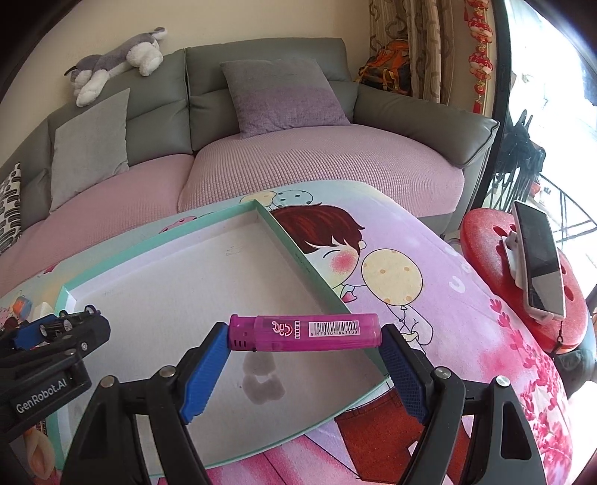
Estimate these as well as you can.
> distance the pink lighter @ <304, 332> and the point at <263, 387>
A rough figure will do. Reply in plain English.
The estimated distance from the point at <263, 387> to the pink lighter @ <304, 332> is 7 cm.
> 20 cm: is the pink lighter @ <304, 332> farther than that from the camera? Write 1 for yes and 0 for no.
0
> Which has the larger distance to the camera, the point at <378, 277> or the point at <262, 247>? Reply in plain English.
Of the two, the point at <378, 277> and the point at <262, 247>, the farther is the point at <262, 247>.
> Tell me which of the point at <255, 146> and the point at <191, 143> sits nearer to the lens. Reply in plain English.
Comparing how far the point at <255, 146> and the point at <191, 143> are from the camera, the nearer is the point at <255, 146>.
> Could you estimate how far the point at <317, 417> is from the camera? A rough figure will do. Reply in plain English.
From the lens, the point at <317, 417> is about 12 cm away.
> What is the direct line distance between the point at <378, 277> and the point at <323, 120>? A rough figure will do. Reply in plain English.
Measured in 3D, the distance from the point at <378, 277> to the point at <323, 120> is 73 cm.
